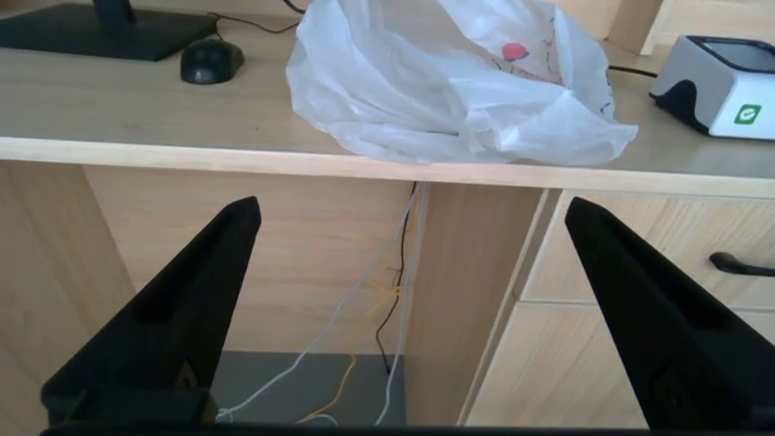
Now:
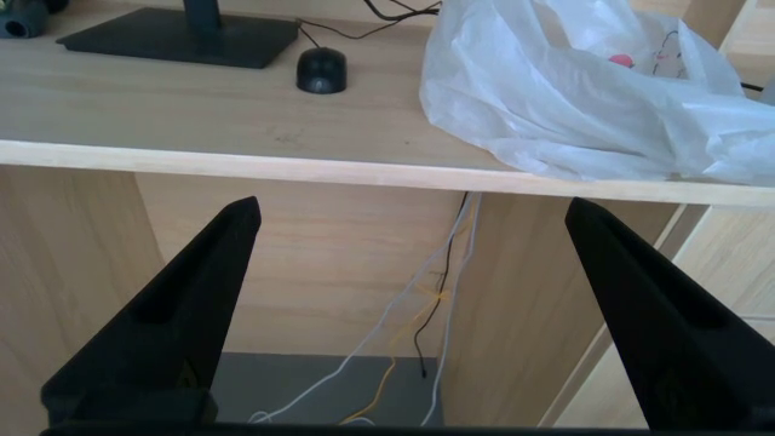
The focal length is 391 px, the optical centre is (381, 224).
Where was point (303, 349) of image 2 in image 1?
[266, 345]
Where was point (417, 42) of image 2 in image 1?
hidden
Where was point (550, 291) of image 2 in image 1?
[468, 283]
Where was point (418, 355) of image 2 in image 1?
[380, 352]
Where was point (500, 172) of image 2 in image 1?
[332, 154]
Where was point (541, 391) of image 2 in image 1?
[462, 384]
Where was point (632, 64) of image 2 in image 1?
[526, 53]
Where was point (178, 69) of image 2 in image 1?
[70, 61]
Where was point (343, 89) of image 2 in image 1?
[227, 79]
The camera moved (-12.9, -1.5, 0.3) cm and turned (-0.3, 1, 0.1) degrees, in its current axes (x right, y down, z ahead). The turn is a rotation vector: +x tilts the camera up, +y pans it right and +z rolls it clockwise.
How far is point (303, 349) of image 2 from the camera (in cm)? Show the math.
Same point in image 1: (266, 345)
Lens distortion: small
With the camera's turn undone = (266, 345) rotated by (0.3, -1, -0.1) degrees = (259, 344)
Shift in x = 259 − 303 = -44 px
Pixels from centre = 259 − 381 = -122 px
Depth = (focal length × move right − pixels from centre × move ahead) / shift = (391 × (-12.9) − (-122) × 0.3) / (-44) = (-5043.9 − (-36.6)) / (-44) = -5007.3 / (-44) = 113.8 cm
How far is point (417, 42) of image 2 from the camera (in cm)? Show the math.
Same point in image 1: hidden, so can't triangulate
Depth ≈ 57.5 cm
